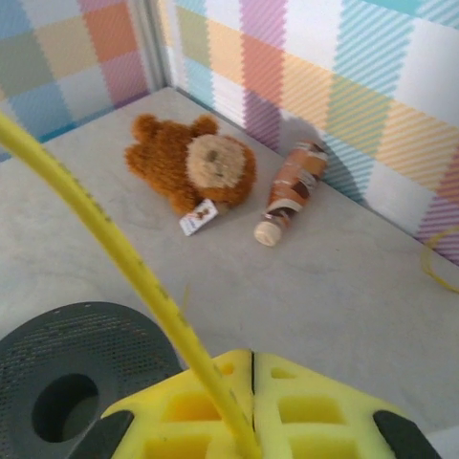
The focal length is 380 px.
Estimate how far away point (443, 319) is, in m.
0.426
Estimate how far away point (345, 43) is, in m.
0.435
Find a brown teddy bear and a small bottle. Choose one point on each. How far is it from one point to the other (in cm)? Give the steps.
Brown teddy bear: pixel (191, 164), depth: about 50.2 cm
Small bottle: pixel (297, 177), depth: about 51.0 cm
Gap in the image plane: about 14.4 cm
Depth gap = 51.0 - 50.2 = 0.8 cm
Total distance = sqrt(gap in the image plane^2 + depth gap^2) = sqrt(14.4^2 + 0.8^2) = 14.4 cm
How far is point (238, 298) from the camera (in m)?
0.454
